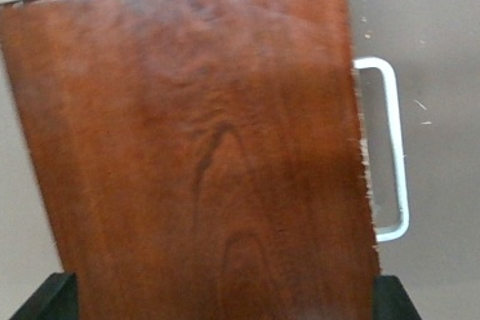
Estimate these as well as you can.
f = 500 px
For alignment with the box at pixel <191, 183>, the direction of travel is left.
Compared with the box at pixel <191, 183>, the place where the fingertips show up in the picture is lower.
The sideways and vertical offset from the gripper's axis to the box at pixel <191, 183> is 4.1 cm to the left and 2.3 cm down.
